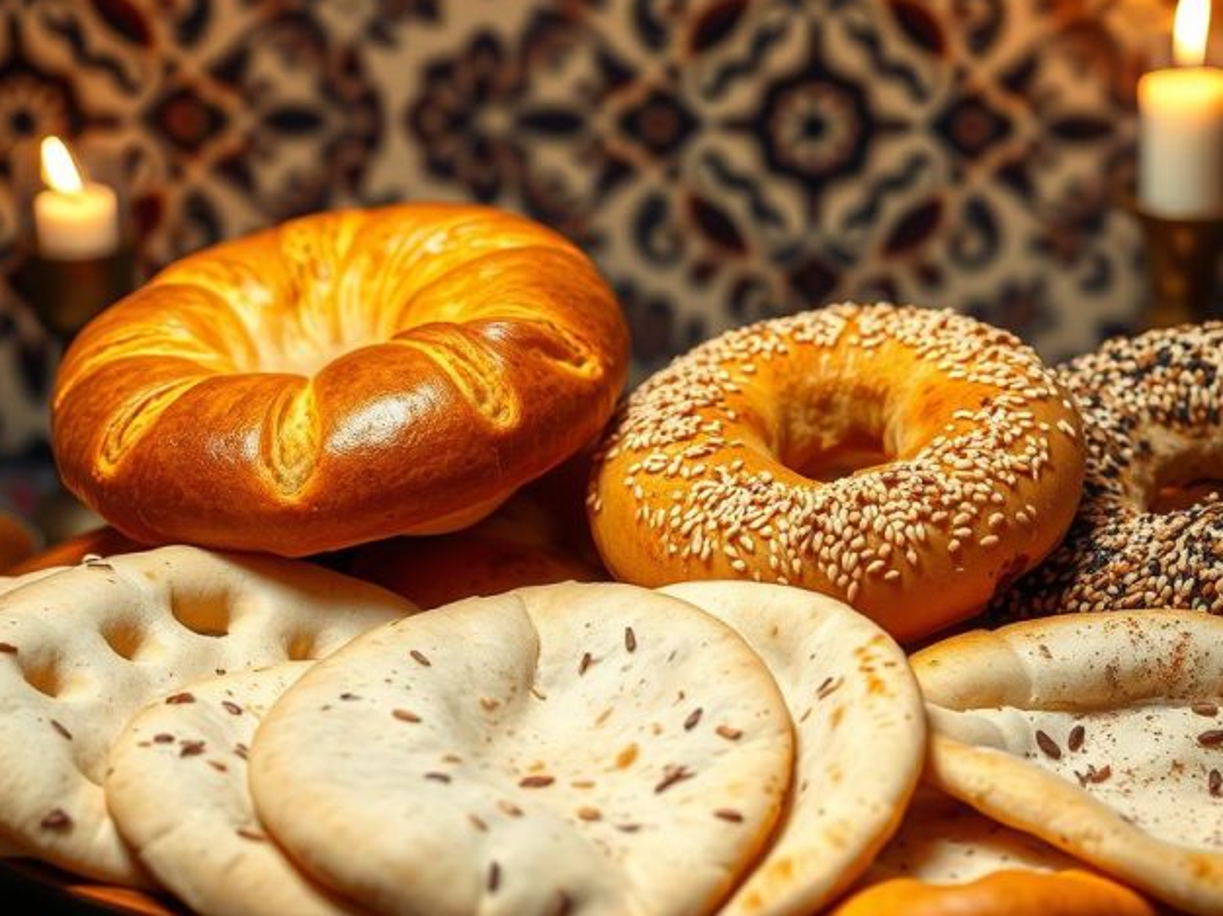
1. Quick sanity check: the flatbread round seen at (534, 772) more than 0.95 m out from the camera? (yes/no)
No
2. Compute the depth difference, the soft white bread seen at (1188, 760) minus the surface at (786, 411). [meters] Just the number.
-0.113
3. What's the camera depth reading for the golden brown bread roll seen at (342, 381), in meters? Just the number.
0.738
